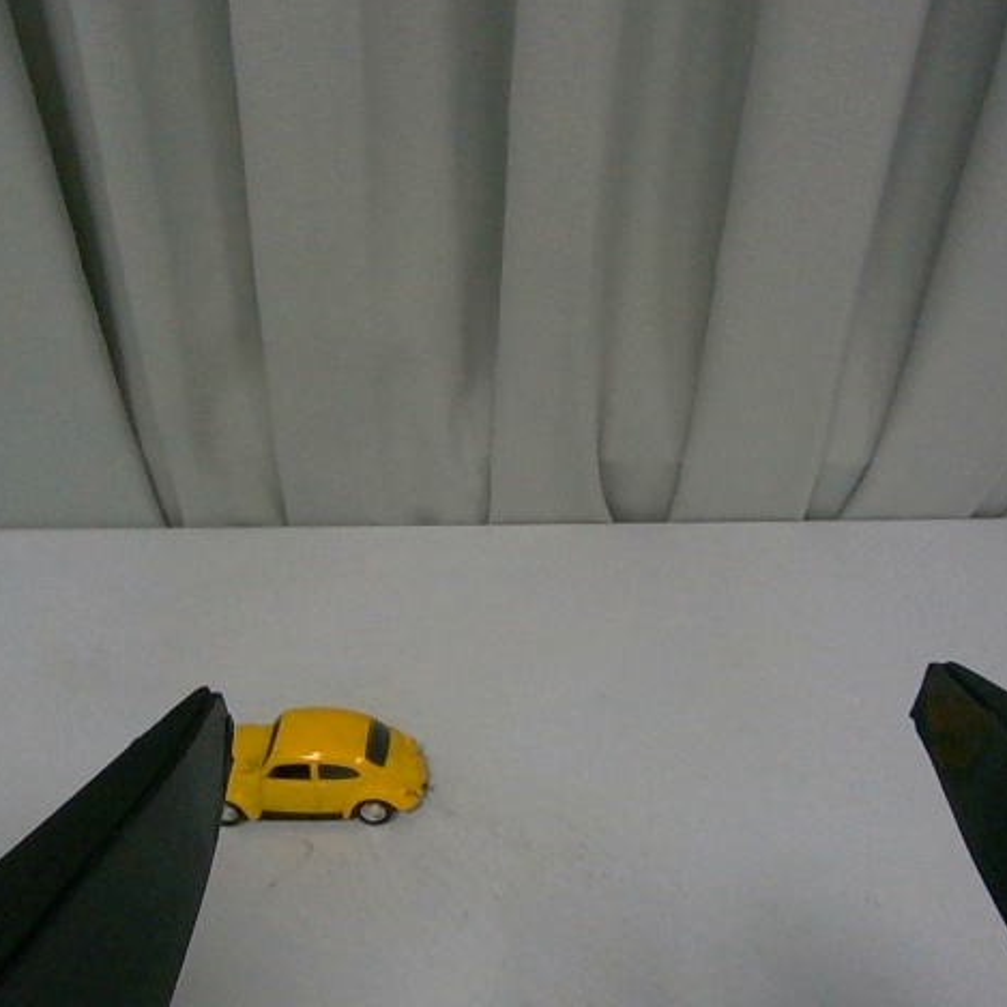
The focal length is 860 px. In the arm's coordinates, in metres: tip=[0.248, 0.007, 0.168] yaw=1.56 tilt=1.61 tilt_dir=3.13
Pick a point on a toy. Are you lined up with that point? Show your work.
Toy: at (327, 761)
Spot straight below the gripper: below the picture
Error right in the picture ≈ -0.070 m
Error up in the picture ≈ 0.183 m
Picture right, in the arm's axes = (cos(yaw), sin(yaw)) = (cos(1.56), sin(1.56)) = (0.011, 1.000)
Picture up, in the arm's axes = (-sin(yaw), cos(yaw)) = (-1.000, 0.011)
Move = error right × picture right + error up × picture up = -0.070 × (0.011, 1.000) + 0.183 × (-1.000, 0.011) = (-0.184, -0.068) m
New position = tip + move = (0.248, 0.007) + (-0.184, -0.068) = (0.064, -0.061) m
Length of the move = √((-0.184)² + (-0.068)²) = 0.196 m
Lined up (within 0.02 m)? 0.196 ≥ 0.02, so no
